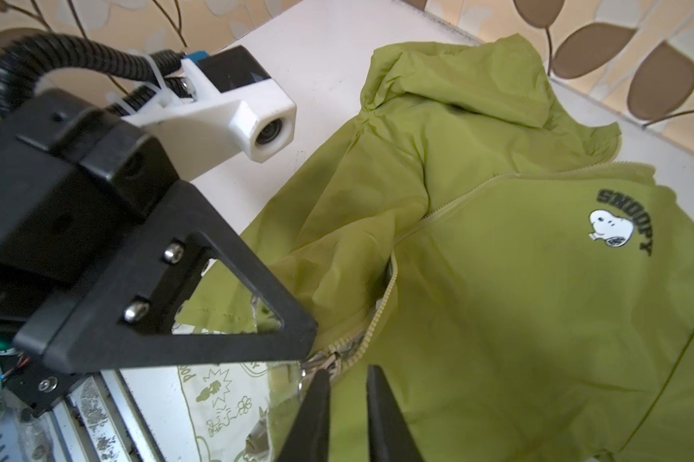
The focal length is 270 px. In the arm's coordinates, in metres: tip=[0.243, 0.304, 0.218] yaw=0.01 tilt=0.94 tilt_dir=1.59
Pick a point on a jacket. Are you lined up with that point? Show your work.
Jacket: at (496, 307)
Spot straight below the gripper: (349, 378)
Error right in the picture ≈ 0.151 m
Error up in the picture ≈ 0.059 m
Picture right, in the arm's axes = (cos(yaw), sin(yaw)) = (cos(0.01), sin(0.01)) = (1.000, 0.010)
Picture up, in the arm's axes = (-sin(yaw), cos(yaw)) = (-0.010, 1.000)
Move = error right · picture right + error up · picture up = 0.151 · (1.000, 0.010) + 0.059 · (-0.010, 1.000) = (0.150, 0.061) m
Target = tip + move = (0.243, 0.304) + (0.150, 0.061) = (0.393, 0.365) m
Distance to move = √(0.150² + 0.061²) = 0.162 m
Lined up (within 0.02 m)? 0.162 ≥ 0.02, so no
